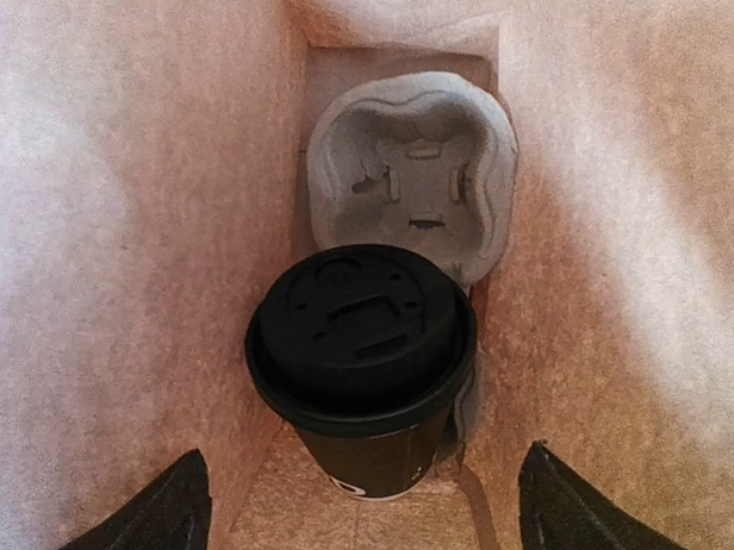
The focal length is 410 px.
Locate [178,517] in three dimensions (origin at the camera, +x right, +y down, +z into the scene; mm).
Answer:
(-42, 54, 74)

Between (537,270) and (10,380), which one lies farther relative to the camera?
(537,270)

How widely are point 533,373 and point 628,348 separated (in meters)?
0.061

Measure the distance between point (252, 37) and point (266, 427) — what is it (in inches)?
7.21

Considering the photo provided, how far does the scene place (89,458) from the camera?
0.202 feet

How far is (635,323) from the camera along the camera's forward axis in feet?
0.311

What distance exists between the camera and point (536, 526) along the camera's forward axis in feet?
0.270

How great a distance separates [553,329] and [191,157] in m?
0.133

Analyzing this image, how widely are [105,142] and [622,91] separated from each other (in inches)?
5.04

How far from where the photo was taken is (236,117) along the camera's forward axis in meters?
0.125

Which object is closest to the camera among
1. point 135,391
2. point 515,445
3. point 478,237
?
point 135,391

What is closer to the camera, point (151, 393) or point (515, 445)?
point (151, 393)

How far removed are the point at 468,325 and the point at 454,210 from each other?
0.082 meters

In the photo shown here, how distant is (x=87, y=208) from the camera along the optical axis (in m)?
0.060

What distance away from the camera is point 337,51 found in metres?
0.215

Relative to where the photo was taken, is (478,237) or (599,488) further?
(478,237)

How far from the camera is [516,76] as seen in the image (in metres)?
0.165

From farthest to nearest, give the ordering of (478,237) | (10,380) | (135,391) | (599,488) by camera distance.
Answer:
1. (478,237)
2. (599,488)
3. (135,391)
4. (10,380)

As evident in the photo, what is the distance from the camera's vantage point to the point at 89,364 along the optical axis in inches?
2.50

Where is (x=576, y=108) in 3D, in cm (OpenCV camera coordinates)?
(7.2, -5.6, 12.0)

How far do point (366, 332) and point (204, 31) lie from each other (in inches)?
4.16

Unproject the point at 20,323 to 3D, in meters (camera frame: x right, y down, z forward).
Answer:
(-0.053, 0.008, 0.047)

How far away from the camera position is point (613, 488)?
0.092m
